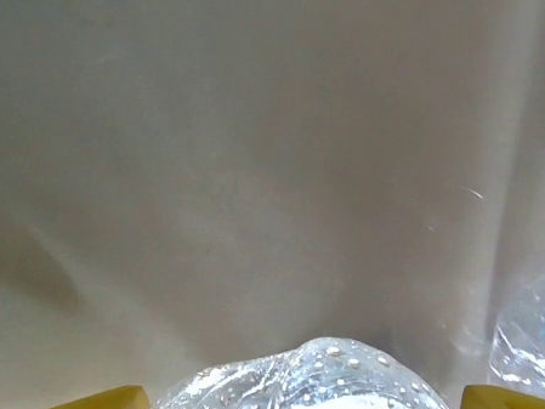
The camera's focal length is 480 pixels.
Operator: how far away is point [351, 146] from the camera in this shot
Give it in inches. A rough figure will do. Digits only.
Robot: 3
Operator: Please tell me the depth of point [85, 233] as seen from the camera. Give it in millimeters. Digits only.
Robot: 72
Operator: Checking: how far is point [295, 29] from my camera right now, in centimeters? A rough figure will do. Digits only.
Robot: 6
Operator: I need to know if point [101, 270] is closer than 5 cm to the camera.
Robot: No
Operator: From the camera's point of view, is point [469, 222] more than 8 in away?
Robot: No
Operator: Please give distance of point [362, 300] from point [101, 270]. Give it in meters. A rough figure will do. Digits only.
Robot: 0.05
